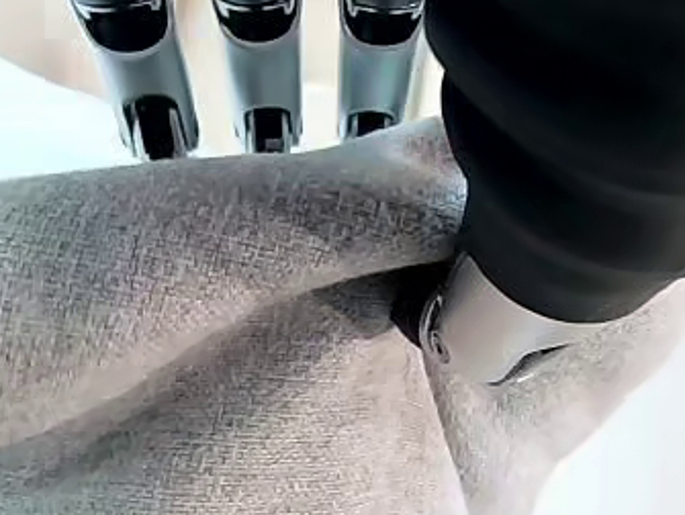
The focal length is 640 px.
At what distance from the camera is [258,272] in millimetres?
79

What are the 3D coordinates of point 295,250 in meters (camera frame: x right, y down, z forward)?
(-0.006, -0.001, 0.081)

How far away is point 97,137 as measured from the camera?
21.1 cm

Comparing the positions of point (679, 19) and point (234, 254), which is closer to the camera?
point (679, 19)

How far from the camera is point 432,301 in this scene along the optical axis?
3.80 inches

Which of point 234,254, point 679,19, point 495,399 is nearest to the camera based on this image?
point 679,19

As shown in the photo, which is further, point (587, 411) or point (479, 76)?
point (587, 411)

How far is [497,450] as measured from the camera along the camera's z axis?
11.9 cm

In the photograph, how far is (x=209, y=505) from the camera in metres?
0.087

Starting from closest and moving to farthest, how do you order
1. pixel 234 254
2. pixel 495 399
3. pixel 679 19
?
pixel 679 19
pixel 234 254
pixel 495 399

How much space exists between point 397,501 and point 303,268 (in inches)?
1.76

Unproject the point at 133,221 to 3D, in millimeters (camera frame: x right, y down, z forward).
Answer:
(-25, -4, 77)

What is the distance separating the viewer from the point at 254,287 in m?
0.079

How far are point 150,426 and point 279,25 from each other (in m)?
0.081

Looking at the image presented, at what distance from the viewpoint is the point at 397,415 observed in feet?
0.335

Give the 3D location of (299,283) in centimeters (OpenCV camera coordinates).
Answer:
(-0.6, 0.3, 8.3)

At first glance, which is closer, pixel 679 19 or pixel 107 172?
pixel 679 19

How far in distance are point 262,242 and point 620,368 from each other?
0.081 meters

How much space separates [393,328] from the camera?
101 millimetres

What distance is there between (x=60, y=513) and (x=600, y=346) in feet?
0.309

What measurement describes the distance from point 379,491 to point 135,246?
54mm

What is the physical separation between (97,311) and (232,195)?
22mm

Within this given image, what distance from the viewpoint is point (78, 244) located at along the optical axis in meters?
0.076
